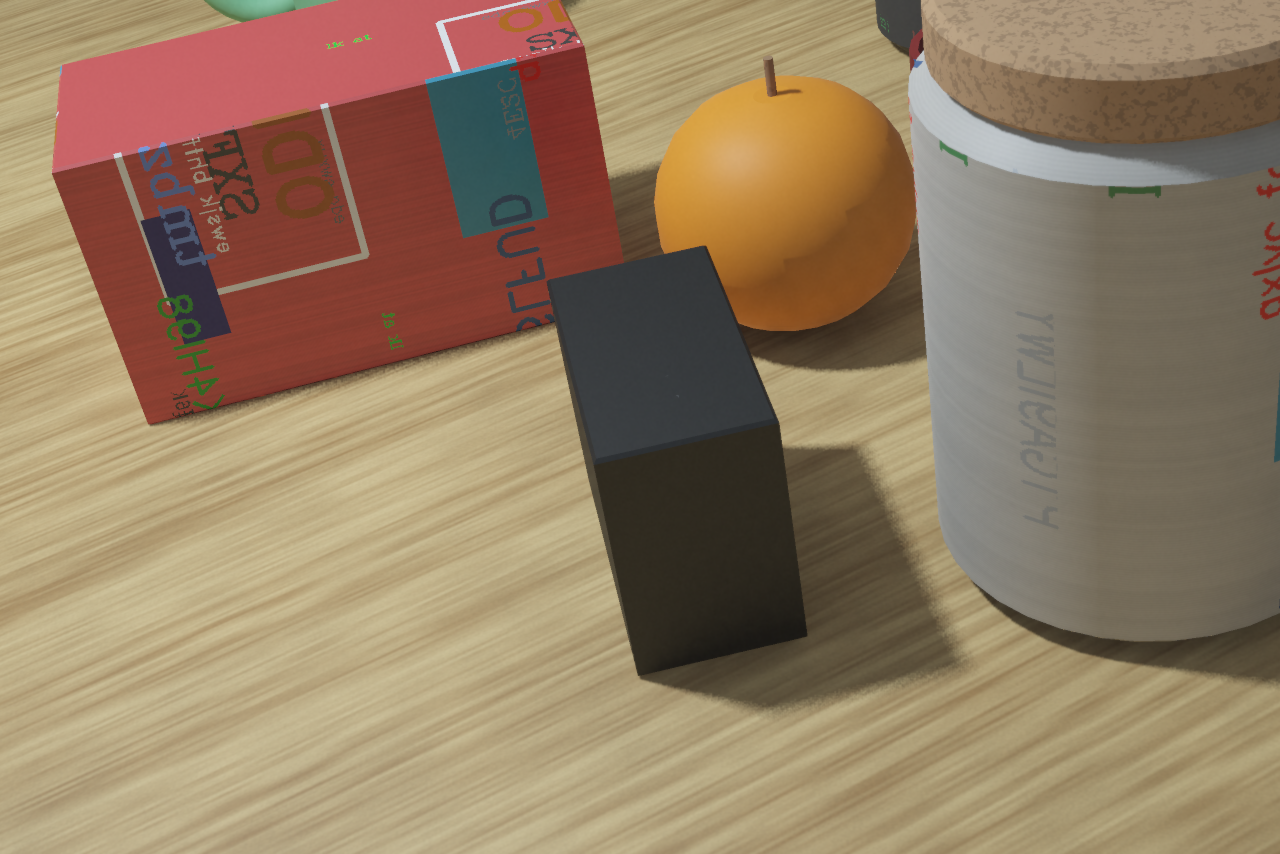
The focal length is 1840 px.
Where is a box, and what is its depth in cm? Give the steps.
Location: (331, 190)
Endpoints: (81, 250), (597, 121)
Size in the image = √((597 − 81)² + (250 − 121)²) = 532 px
Real size ≈ 13.7 cm
Depth = focal length × real size / size in the image = 1840 × 13.7 / 532 = 47.4 cm
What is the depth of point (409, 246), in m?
0.490
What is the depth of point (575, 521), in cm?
44.1
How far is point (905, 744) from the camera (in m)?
0.368
